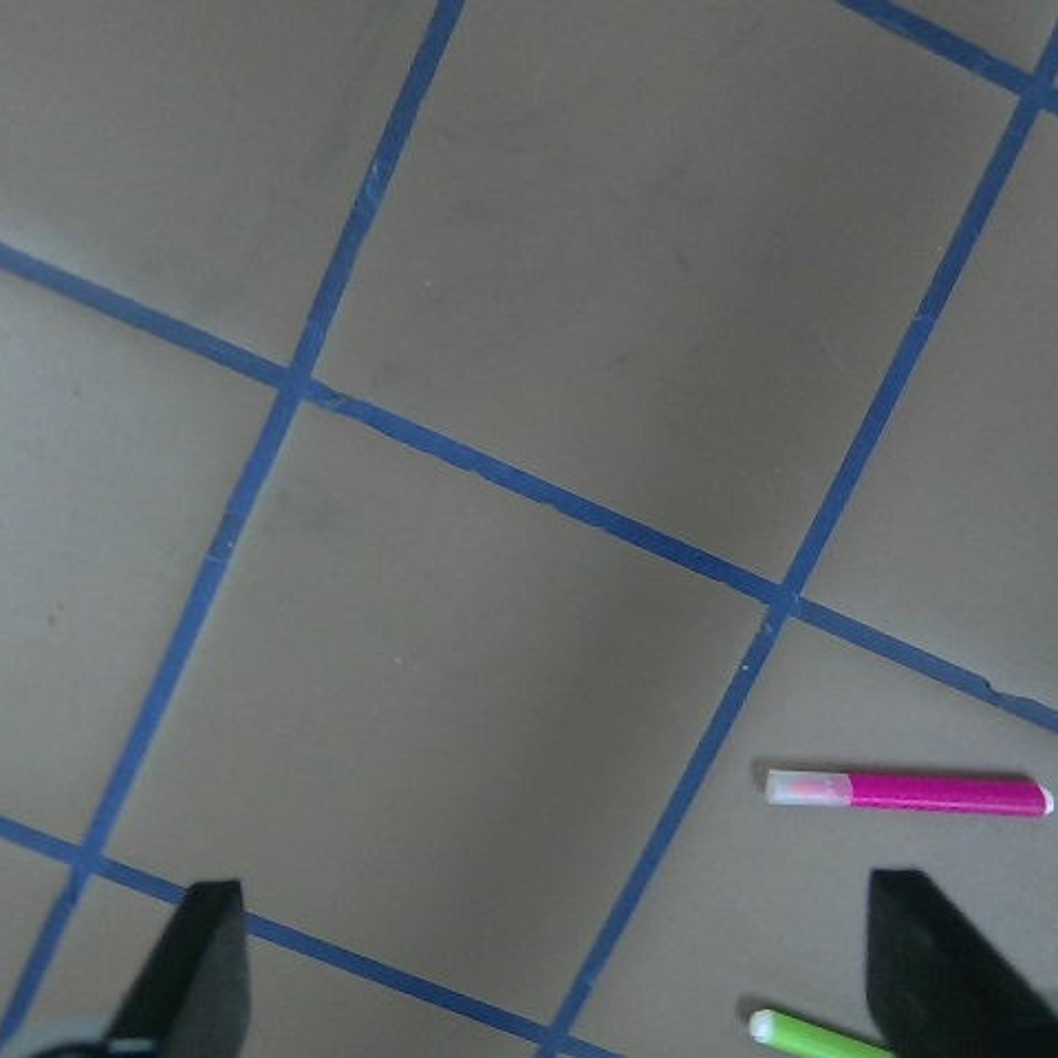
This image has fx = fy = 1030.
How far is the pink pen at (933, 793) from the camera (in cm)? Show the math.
Real size ≈ 13.3 cm
Edge pixels: (765, 785), (1052, 799)
Size in pixels = √((1052 − 765)² + (799 − 785)²) = 287 px
Distance = focal length × real size ÷ size in pixels = 1030 × 13.3 ÷ 287 = 47.7 cm
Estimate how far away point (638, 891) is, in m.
0.482
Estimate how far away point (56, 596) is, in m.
0.449
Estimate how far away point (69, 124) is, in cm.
41.7
